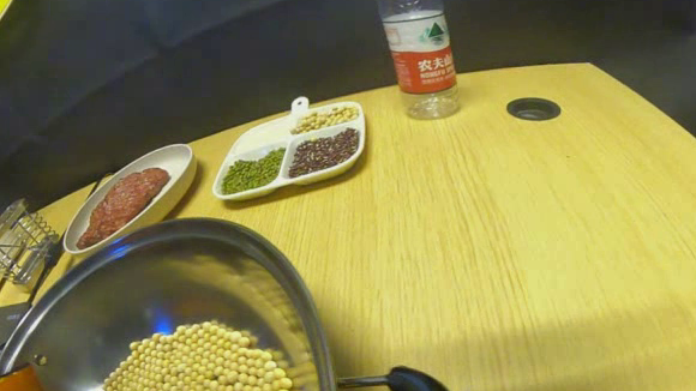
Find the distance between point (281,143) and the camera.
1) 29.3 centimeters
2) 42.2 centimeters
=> 2
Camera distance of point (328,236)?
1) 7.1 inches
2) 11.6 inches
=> 2
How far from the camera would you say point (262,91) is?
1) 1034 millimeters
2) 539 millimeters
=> 2
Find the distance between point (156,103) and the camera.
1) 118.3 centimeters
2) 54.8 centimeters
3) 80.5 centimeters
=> 2
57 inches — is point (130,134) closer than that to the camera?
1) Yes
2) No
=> 1
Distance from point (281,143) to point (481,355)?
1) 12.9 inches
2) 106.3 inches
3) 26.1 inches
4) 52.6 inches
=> 1
